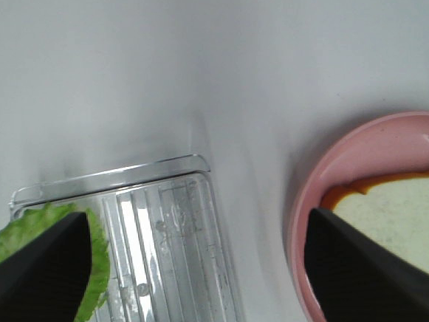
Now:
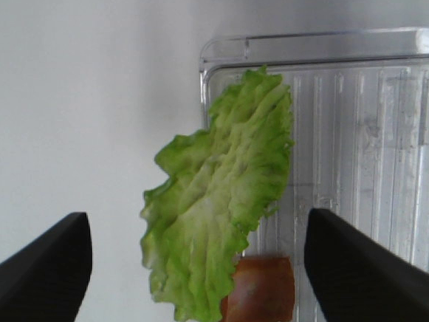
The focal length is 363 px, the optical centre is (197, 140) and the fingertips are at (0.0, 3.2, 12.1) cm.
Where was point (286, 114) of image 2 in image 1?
[94, 226]
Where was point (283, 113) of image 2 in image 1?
[90, 226]
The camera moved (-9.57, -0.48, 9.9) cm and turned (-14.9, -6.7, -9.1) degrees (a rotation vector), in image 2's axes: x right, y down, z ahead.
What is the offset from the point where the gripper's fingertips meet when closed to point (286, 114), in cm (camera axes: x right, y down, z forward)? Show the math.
Same point in image 1: (94, 226)
Lens distortion: small
Without the rotation = (94, 226) rotated by (14.9, 6.7, 9.1) degrees = (136, 116)
Parallax in x = 136 - 286 = -150 px
Pixels from centre = 136 - 197 = -61 px
Depth = (focal length × move right - pixels from centre × move ahead) / parallax = (363 × (-9.57) - (-61) × 9.9) / (-150) = (-3473.91 - (-603.9)) / (-150) = -2870.01 / (-150) = 19.1 cm
Right of the camera = (x - centre x) × depth / focal length = (286 - 197) × 19.1 / 363 = 4.7 cm
Down from the camera = (y - centre y) × depth / focal length = (114 - 140) × 19.1 / 363 = -1.4 cm
From the fingertips = (right, down, depth) - fingertips = (4.7, -1.4, 19.1) - (0.0, 3.2, 12.1) = (4.7, -4.6, 7.0) cm
Is that point where the fingertips would close? no
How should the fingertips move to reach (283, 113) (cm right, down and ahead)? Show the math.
Same point in image 1: (90, 226)
Lens distortion: small
Without the rotation = (90, 226) rotated by (14.9, 6.7, 9.1) degrees = (132, 116)
Parallax in x = 132 - 283 = -151 px
Pixels from centre = 132 - 197 = -65 px
Depth = (focal length × move right - pixels from centre × move ahead) / parallax = (363 × (-9.57) - (-65) × 9.9) / (-151) = (-3473.91 - (-643.5)) / (-151) = -2830.41 / (-151) = 18.7 cm
Right of the camera = (x - centre x) × depth / focal length = (283 - 197) × 18.7 / 363 = 4.4 cm
Down from the camera = (y - centre y) × depth / focal length = (113 - 140) × 18.7 / 363 = -1.4 cm
From the fingertips = (right, down, depth) - fingertips = (4.4, -1.4, 18.7) - (0.0, 3.2, 12.1) = (4.4, -4.6, 6.6) cm
Is that point where the fingertips would close? no
